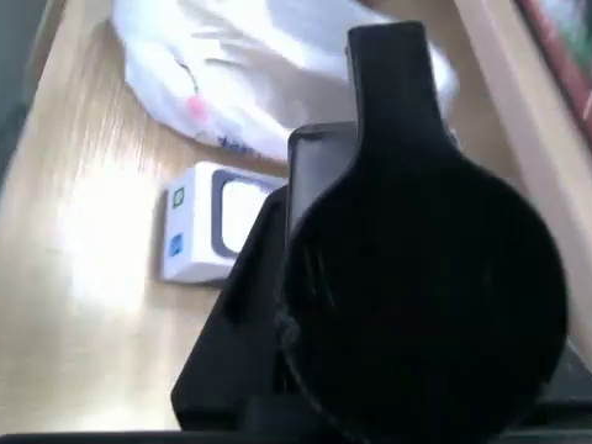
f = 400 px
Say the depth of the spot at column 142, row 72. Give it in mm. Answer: 358 mm.
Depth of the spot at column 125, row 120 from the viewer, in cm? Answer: 33.3 cm.
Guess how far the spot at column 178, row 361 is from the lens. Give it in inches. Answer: 11.7 in.
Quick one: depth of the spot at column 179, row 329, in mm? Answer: 305 mm.
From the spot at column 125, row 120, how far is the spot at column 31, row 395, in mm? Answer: 205 mm.
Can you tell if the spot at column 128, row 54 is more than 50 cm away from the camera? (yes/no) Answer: No.
